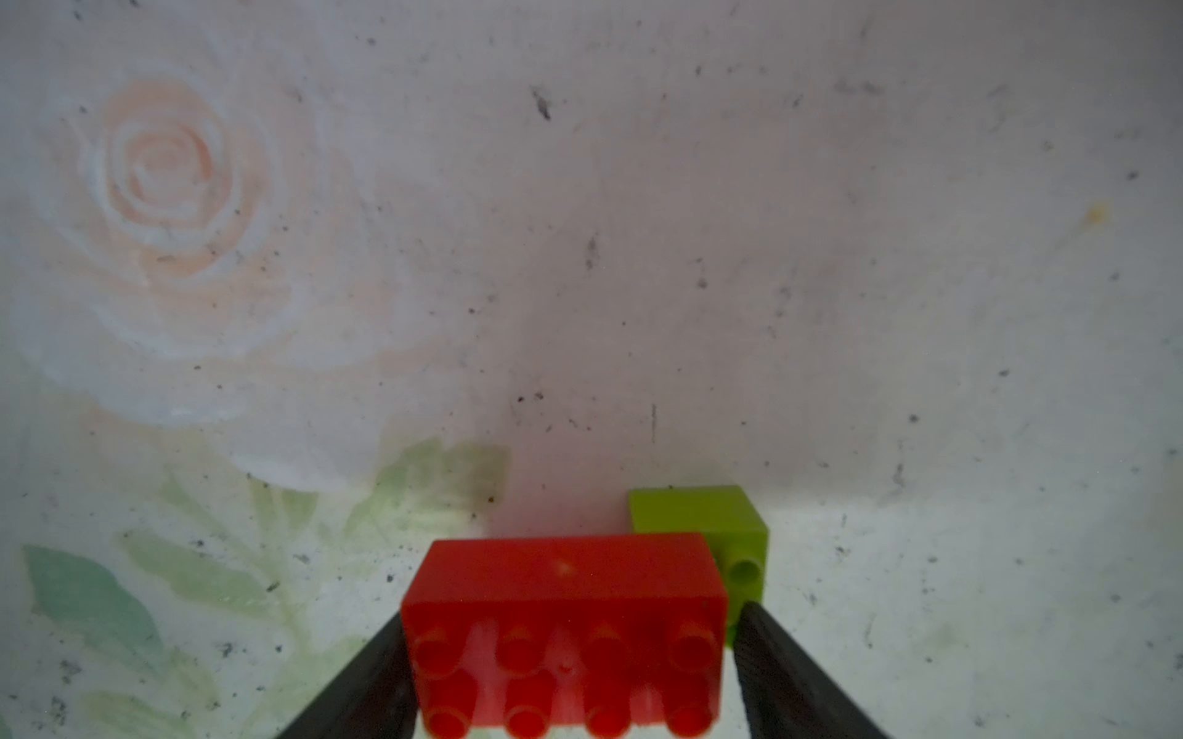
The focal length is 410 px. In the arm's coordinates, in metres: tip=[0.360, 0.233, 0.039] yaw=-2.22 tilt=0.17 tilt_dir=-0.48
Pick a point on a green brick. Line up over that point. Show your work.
Green brick: pixel (716, 512)
Where the gripper would land: (583, 622)
Error right in the picture ≈ 0.033 m
Error up in the picture ≈ 0.018 m
Picture right, in the arm's axes = (cos(yaw), sin(yaw)) = (cos(-2.22), sin(-2.22)) = (-0.605, -0.797)
Picture up, in the arm's axes = (-sin(yaw), cos(yaw)) = (0.797, -0.605)
Move = error right * picture right + error up * picture up = 0.033 * (-0.605, -0.797) + 0.018 * (0.797, -0.605) = (-0.006, -0.037) m
Target = tip + move = (0.360, 0.233) + (-0.006, -0.037) = (0.354, 0.196) m
Length of the move = sqrt((-0.006)^2 + (-0.037)^2) = 0.037 m
Lined up already (within 0.02 m)? 0.037 >= 0.02, so no
